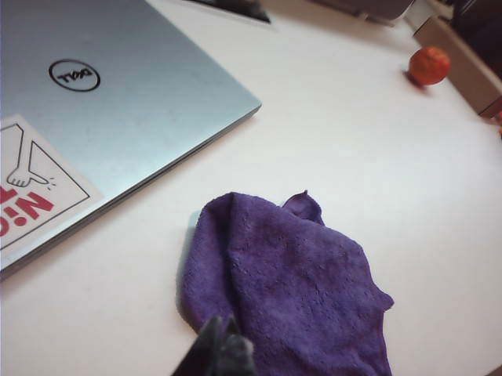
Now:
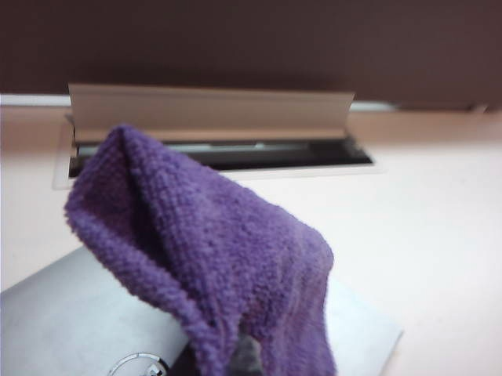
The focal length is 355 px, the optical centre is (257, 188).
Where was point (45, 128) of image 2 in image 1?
out of view
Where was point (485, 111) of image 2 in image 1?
[366, 19]
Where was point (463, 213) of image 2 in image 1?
[325, 71]
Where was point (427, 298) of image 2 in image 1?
[284, 104]
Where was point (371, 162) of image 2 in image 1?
[268, 21]
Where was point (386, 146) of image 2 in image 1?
[283, 16]
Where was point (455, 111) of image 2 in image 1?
[344, 13]
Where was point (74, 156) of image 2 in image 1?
out of view
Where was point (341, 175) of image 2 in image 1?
[243, 22]
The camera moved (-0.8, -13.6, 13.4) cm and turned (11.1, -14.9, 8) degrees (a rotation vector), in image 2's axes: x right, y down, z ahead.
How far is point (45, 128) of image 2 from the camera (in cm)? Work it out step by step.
Match in image 1: out of view, so can't triangulate
Depth ≈ 41.8 cm
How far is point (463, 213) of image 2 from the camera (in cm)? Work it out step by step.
Match in image 1: (325, 71)
Lens distortion: small
Without the rotation = (325, 71) rotated by (-11.1, 14.9, -8) degrees = (409, 122)
Shift in y = 122 - 213 = -91 px
Pixels from centre = 122 - 188 = -66 px
Depth = (focal length · move down - pixels from centre · move ahead) / shift = (355 · (-13.6) - (-66) · 13.4) / (-91) = (-4828 - (-884.4)) / (-91) = -3943.6 / (-91) = 43.3 cm
